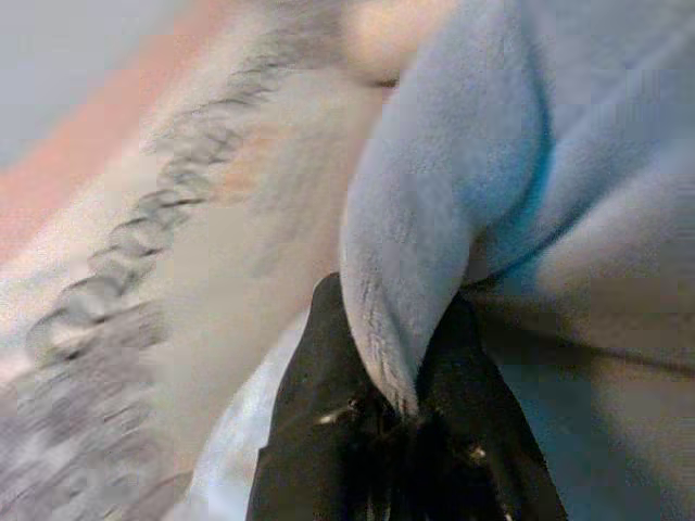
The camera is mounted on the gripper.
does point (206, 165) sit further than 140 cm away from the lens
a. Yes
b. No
b
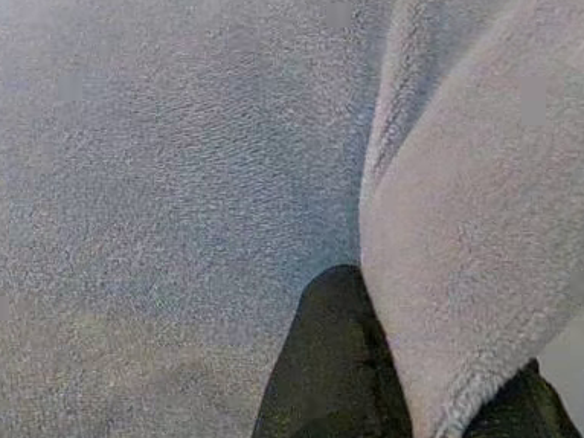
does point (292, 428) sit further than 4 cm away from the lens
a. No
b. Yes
b
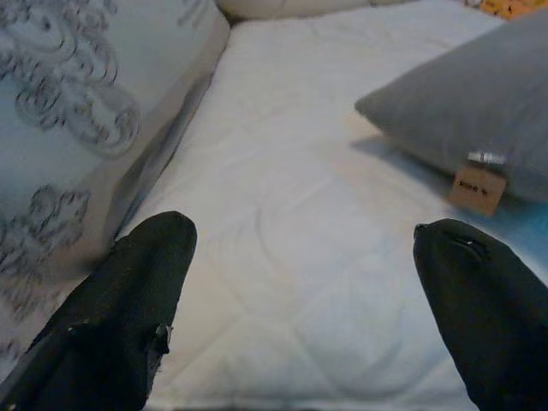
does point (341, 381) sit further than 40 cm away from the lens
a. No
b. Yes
a
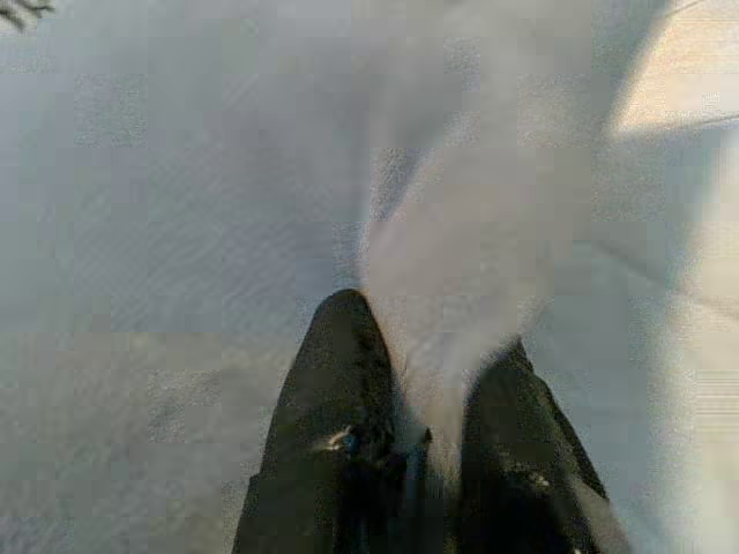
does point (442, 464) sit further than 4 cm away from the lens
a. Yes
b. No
a
